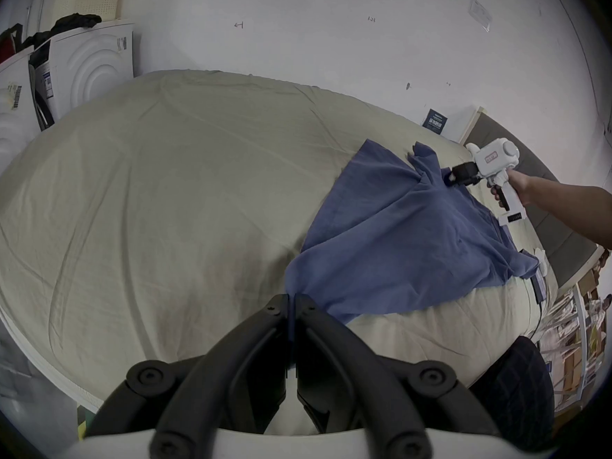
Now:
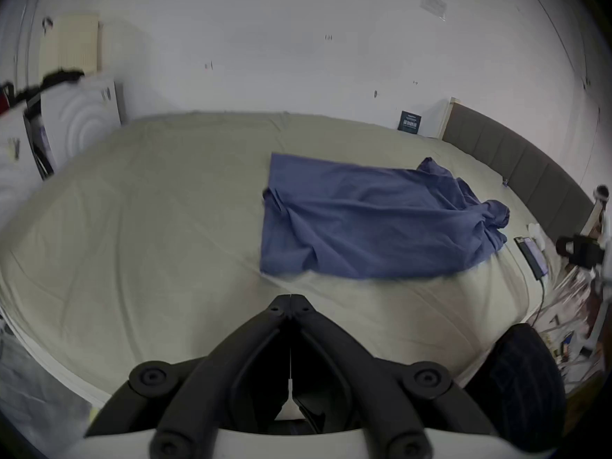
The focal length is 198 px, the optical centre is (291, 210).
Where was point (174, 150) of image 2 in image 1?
[197, 109]
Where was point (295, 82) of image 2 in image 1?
[326, 58]
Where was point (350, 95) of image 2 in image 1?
[381, 82]
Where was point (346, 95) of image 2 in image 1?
[377, 81]
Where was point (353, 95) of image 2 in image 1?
[384, 83]
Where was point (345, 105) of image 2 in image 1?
[374, 91]
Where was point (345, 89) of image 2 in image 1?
[377, 75]
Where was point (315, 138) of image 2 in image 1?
[352, 121]
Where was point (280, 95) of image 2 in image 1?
[308, 68]
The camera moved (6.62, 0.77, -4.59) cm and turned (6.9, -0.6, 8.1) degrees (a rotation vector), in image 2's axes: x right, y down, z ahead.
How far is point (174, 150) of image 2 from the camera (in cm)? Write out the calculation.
In image 1: (197, 109)
Lens distortion: too large to triangulate
Depth by eye ≈ 38.6 cm
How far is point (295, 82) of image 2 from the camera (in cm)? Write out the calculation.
In image 1: (326, 58)
Lens distortion: too large to triangulate
Depth by eye ≈ 95.8 cm
